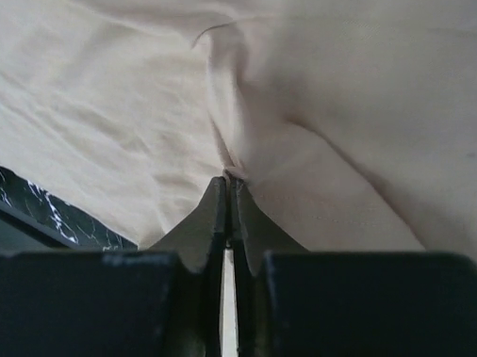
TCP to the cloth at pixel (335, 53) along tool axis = 1.2 inches.
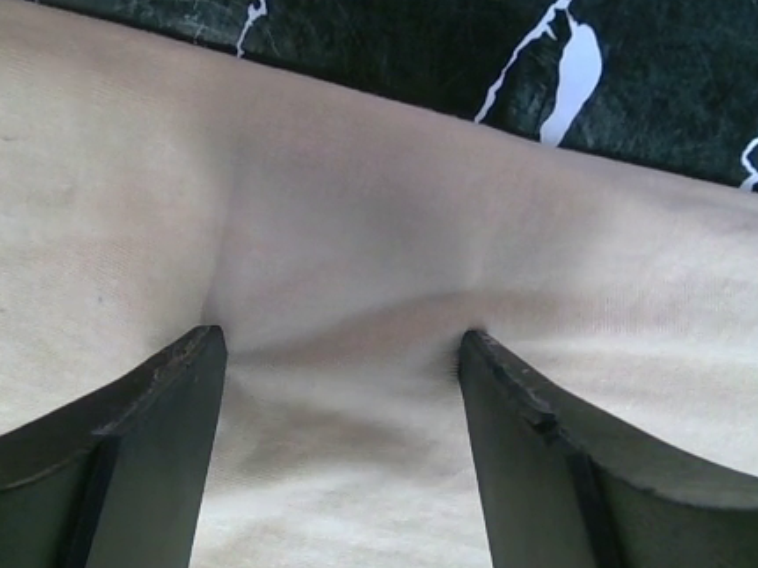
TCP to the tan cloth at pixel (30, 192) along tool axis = 0.8 inches.
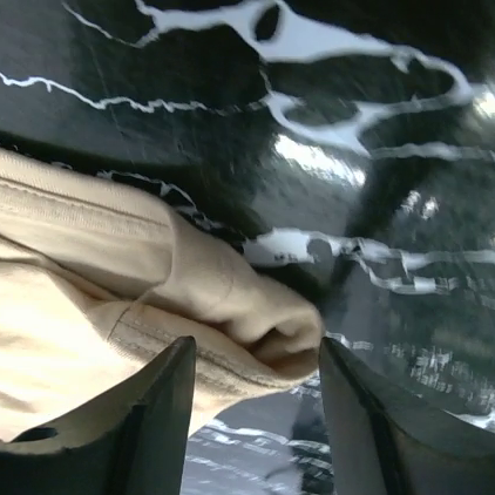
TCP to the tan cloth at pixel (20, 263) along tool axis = 1.2 inches.
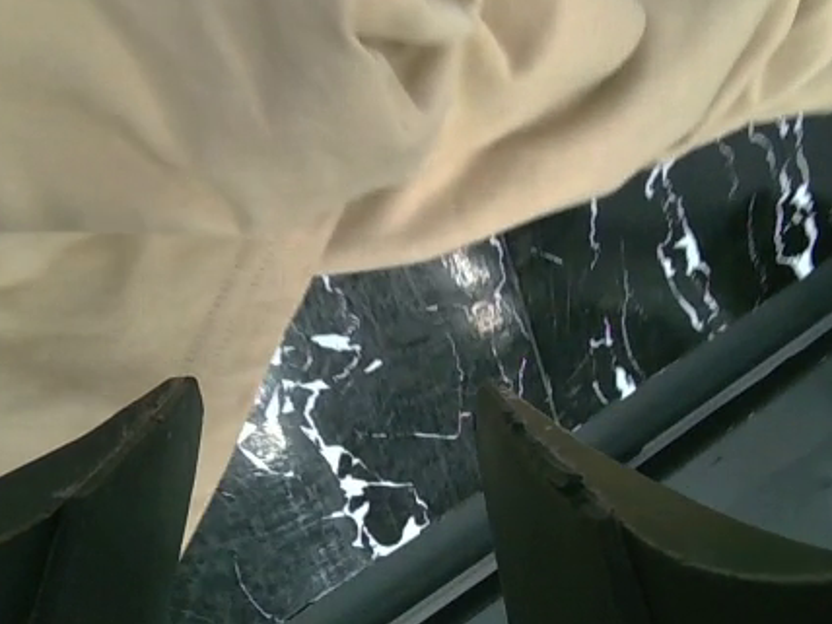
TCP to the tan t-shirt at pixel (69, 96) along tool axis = 1.9 inches.
